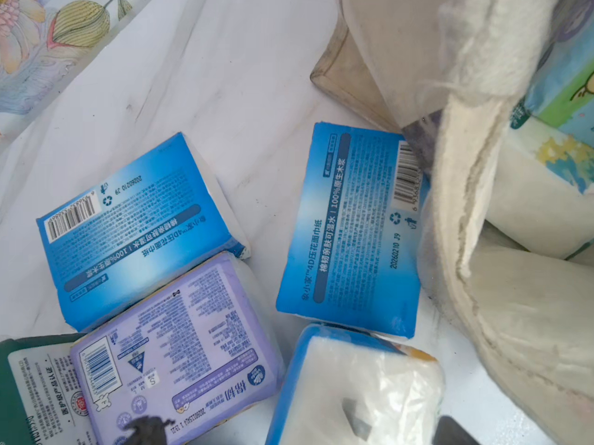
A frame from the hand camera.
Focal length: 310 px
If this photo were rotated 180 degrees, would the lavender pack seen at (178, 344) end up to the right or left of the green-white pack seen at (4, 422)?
left
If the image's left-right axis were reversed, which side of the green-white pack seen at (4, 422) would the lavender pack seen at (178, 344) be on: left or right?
left
